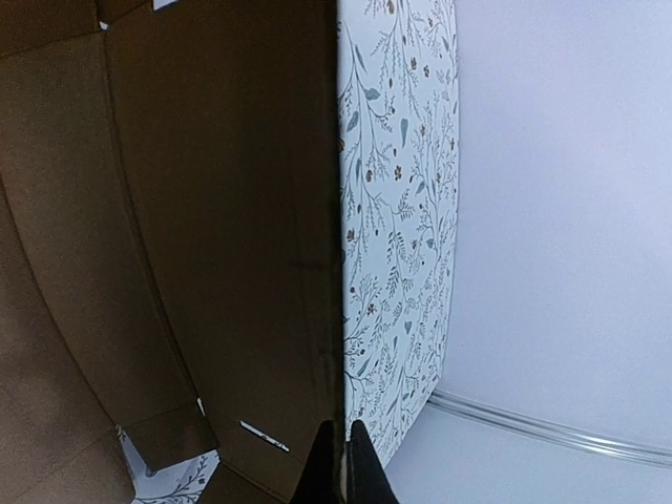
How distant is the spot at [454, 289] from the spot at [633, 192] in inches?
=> 14.3
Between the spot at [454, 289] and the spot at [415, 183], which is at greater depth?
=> spot at [454, 289]
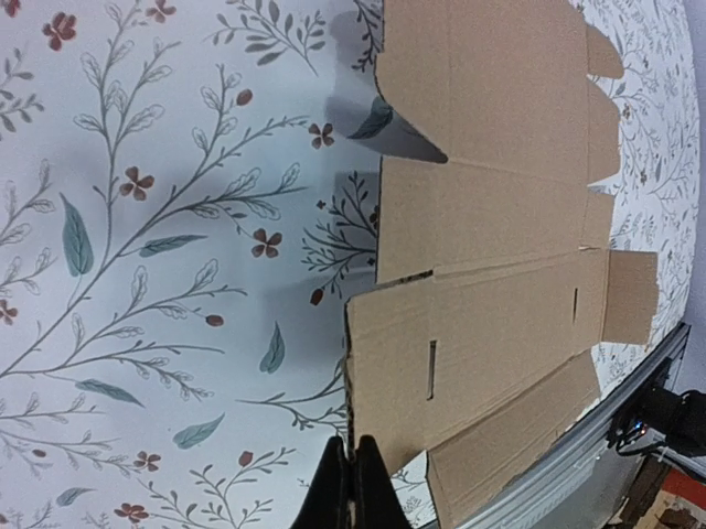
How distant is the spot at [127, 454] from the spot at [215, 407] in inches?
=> 2.3
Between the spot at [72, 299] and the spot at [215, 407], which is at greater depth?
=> spot at [215, 407]
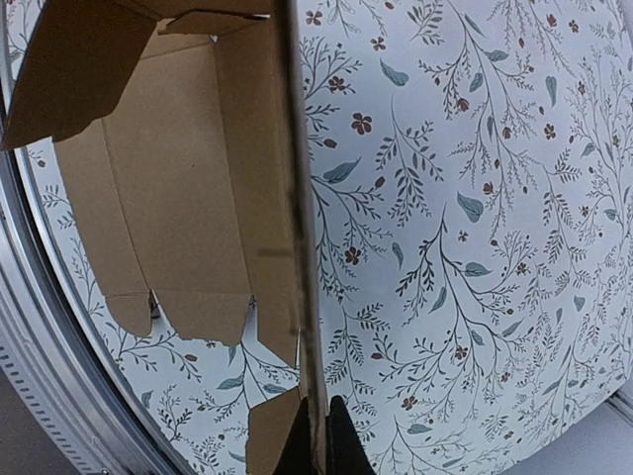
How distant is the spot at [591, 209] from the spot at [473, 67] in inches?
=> 8.7
